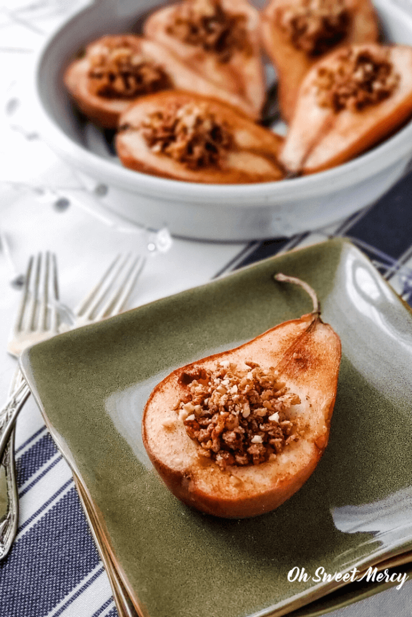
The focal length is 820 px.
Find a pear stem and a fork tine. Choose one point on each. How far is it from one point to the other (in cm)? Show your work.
Pear stem: at (304, 287), depth ≈ 33.4 cm
Fork tine: at (48, 296), depth ≈ 38.0 cm
Difference in the image plane ≈ 11.3 cm
Depth difference = 38.0 - 33.4 = 4.6 cm
Straight-line distance = √(difference in the image plane² + depth difference²) = √(11.3² + 4.6²) = 12.2 cm
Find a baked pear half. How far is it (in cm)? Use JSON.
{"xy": [246, 419], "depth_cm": 28.9}
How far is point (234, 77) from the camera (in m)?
0.484
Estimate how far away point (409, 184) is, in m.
0.440
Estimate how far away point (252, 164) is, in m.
0.419
